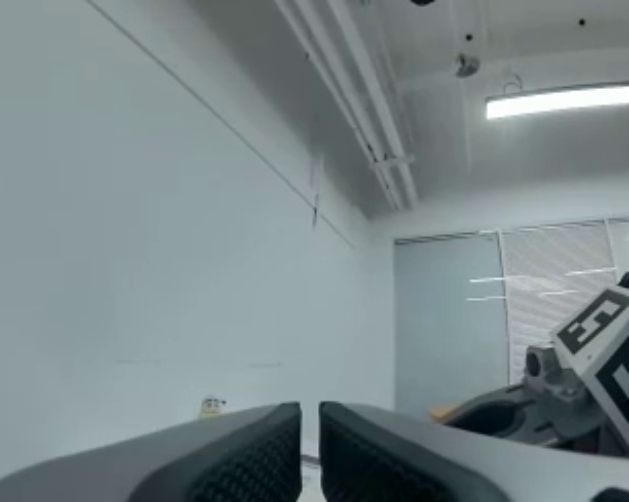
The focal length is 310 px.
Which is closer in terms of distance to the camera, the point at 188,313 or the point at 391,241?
the point at 188,313

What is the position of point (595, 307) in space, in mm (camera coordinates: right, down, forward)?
(198, 39, 174)

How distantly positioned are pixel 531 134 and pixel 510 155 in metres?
0.35

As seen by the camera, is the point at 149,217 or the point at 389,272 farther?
the point at 389,272

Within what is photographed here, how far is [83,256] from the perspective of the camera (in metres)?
0.77

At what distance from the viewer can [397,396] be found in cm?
286.9

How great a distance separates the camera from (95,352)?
76.1 cm

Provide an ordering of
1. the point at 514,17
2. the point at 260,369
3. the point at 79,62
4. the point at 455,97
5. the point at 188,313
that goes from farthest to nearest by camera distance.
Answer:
the point at 455,97 → the point at 514,17 → the point at 260,369 → the point at 188,313 → the point at 79,62

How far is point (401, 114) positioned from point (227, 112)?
72.30 inches

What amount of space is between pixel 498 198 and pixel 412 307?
4.821ft

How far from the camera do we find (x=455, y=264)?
3.00 metres

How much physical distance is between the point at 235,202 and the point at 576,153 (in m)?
3.50

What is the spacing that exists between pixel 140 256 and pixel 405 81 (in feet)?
9.03

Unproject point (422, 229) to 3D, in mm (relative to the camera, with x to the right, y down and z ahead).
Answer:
(1166, -235, 3255)

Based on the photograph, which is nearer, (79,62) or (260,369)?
(79,62)

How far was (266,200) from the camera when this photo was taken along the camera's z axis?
1682mm

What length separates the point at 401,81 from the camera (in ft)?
8.78

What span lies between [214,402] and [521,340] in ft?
9.04

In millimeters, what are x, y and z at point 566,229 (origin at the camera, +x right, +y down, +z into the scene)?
(2488, -218, 2592)

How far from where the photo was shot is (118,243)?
875 millimetres

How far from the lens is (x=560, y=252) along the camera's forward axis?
2568 millimetres

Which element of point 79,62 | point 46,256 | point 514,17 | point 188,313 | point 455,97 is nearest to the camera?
point 46,256

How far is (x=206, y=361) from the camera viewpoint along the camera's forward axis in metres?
1.16
